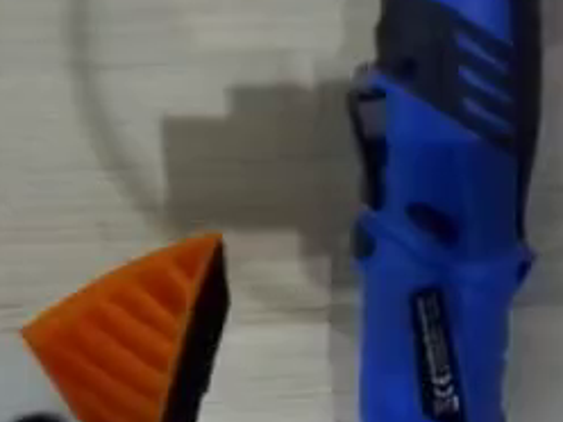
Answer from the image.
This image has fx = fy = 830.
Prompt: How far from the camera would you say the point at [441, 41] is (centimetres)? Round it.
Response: Close to 21 centimetres.

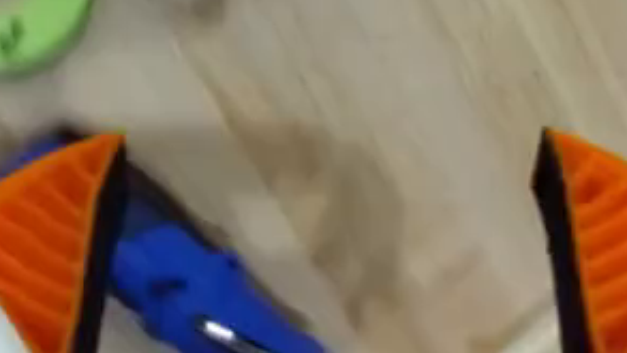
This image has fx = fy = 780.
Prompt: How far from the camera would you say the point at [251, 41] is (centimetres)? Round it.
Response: Close to 41 centimetres.

